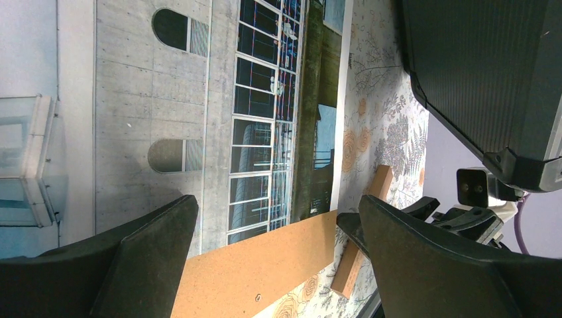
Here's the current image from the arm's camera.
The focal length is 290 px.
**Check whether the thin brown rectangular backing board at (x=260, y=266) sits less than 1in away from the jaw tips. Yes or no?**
no

